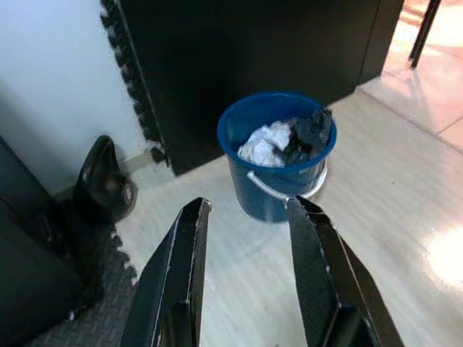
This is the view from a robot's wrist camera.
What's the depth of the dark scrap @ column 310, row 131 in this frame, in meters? 0.873 m.
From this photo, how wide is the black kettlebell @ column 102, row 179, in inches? 6.3 in.
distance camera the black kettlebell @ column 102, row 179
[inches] 36.0 in.
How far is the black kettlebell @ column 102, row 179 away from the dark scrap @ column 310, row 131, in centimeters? 58.0 cm.
